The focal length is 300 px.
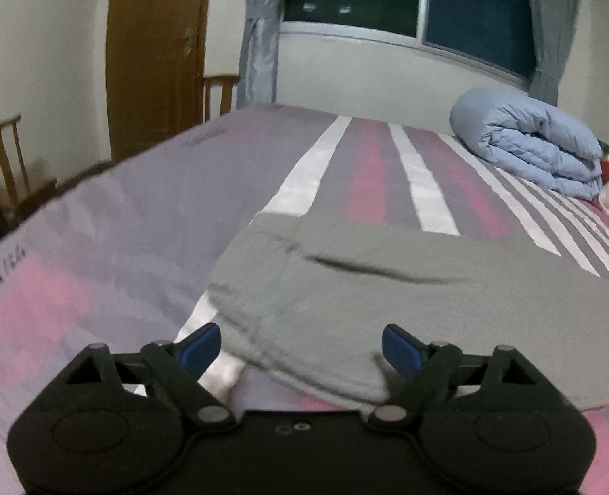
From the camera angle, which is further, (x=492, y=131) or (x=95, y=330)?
(x=492, y=131)

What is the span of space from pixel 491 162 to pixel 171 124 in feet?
5.43

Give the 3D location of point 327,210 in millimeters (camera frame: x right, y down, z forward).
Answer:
(28, -46, 369)

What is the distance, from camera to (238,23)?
1255 mm

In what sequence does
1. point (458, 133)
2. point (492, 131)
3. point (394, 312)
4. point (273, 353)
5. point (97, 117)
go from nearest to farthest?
1. point (273, 353)
2. point (394, 312)
3. point (492, 131)
4. point (458, 133)
5. point (97, 117)

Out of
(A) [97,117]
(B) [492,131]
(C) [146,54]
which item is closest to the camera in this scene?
(B) [492,131]

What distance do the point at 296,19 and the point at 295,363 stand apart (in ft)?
5.75

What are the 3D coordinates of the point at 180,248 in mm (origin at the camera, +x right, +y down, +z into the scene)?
(-118, 1, 271)

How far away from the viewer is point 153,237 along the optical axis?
0.28m

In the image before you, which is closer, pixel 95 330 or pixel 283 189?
pixel 95 330

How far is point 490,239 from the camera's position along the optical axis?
1.127 ft

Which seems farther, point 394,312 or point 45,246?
point 45,246

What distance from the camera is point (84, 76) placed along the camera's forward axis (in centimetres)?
131.2

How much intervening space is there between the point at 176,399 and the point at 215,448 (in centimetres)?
2.1

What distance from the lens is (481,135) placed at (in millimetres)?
725

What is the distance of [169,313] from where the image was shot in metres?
0.20

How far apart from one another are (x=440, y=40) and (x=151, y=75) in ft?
5.46

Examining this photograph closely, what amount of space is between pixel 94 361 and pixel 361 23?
177.8cm

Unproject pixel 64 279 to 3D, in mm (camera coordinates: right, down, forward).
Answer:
(-221, 27, 212)

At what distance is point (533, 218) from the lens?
0.44 metres

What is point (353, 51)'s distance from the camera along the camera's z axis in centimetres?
133.2

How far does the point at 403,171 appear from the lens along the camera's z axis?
21.12 inches

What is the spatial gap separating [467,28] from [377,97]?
0.73m
